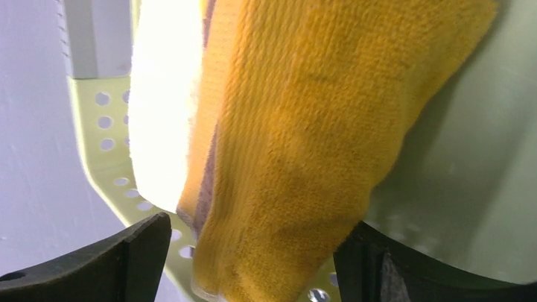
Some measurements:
To center on the white towel at pixel (167, 36), the arm must translate left.
Measured at the fingertips, my distance to the yellow towel at pixel (329, 74) is 81 millimetres.
In the gripper's forward direction, the gap from the tips to the white towel at pixel (167, 36) measures 50 millimetres.
